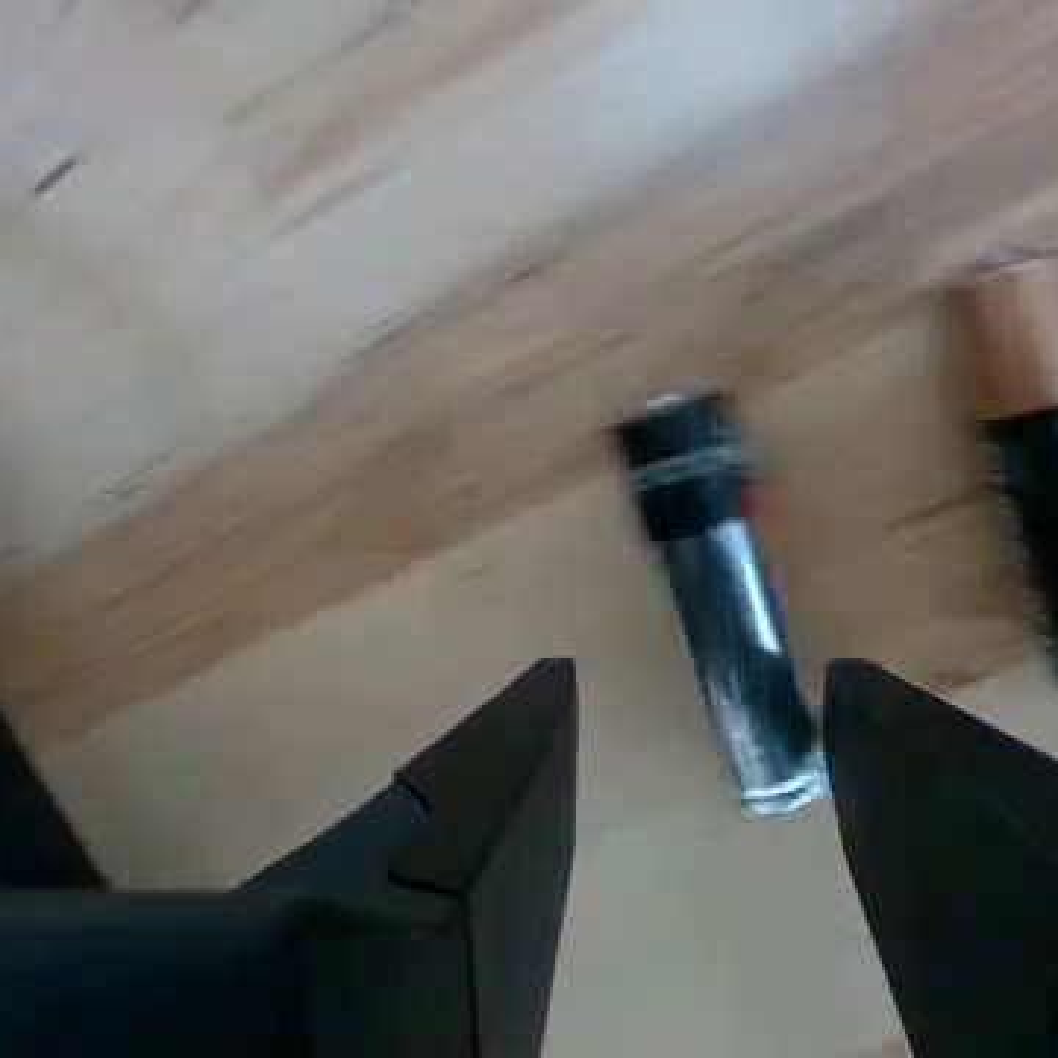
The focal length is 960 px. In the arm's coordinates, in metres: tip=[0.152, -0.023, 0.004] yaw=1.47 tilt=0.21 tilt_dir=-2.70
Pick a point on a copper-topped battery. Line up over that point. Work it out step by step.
Copper-topped battery: at (1021, 318)
Going straight down, the gripper lands at: (699, 680)
Offset right in the picture ≈ 0.034 m
Offset up in the picture ≈ 0.044 m
Picture right, in the arm's axes = (cos(yaw), sin(yaw)) = (cos(1.47), sin(1.47)) = (0.101, 0.995)
Picture up, in the arm's axes = (-sin(yaw), cos(yaw)) = (-0.995, 0.101)
Move = offset right × picture right + offset up × picture up = 0.034 × (0.101, 0.995) + 0.044 × (-0.995, 0.101) = (-0.040, 0.038) m
Goal = tip + move = (0.152, -0.023) + (-0.040, 0.038) = (0.112, 0.015) m
Distance to move = √((-0.040)² + 0.038²) = 0.055 m
Lined up before the move (within 0.02 m)? 0.055 ≥ 0.02, so no
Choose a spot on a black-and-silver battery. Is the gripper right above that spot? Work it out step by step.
Black-and-silver battery: at (680, 445)
Going straight down, the gripper lands at: (699, 680)
Offset right in the picture ≈ -0.003 m
Offset up in the picture ≈ 0.029 m
Picture right, in the arm's axes = (cos(yaw), sin(yaw)) = (cos(1.47), sin(1.47)) = (0.101, 0.995)
Picture up, in the arm's axes = (-sin(yaw), cos(yaw)) = (-0.995, 0.101)
Move = offset right × picture right + offset up × picture up = -0.003 × (0.101, 0.995) + 0.029 × (-0.995, 0.101) = (-0.029, 0.000) m
Goal = tip + move = (0.152, -0.023) + (-0.029, 0.000) = (0.123, -0.023) m
Distance to move = √((-0.029)² + 0.000²) = 0.029 m
Lined up (within 0.02 m)? 0.029 ≥ 0.02, so no
